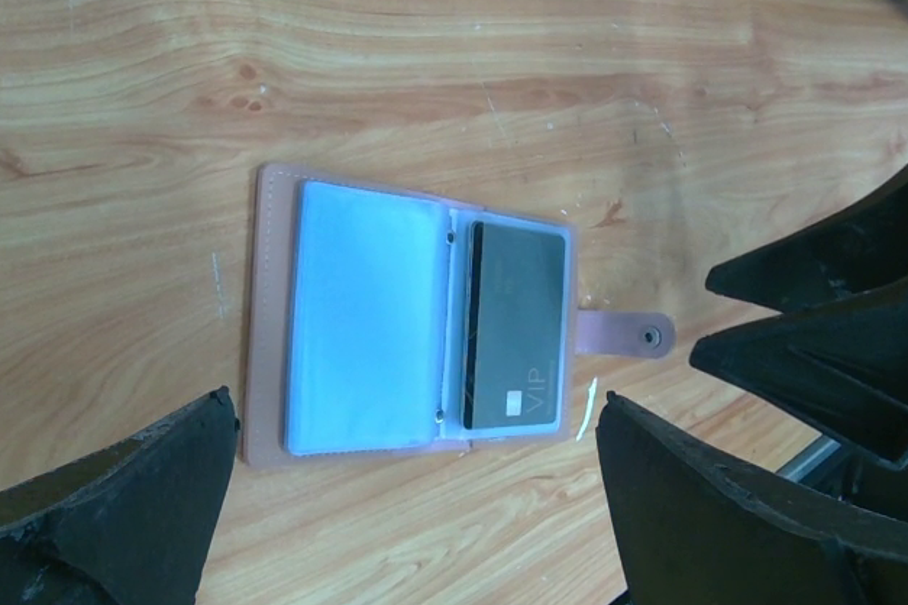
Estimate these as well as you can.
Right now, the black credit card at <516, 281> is 13.5 centimetres from the gripper tips.
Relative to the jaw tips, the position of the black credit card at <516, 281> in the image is higher.
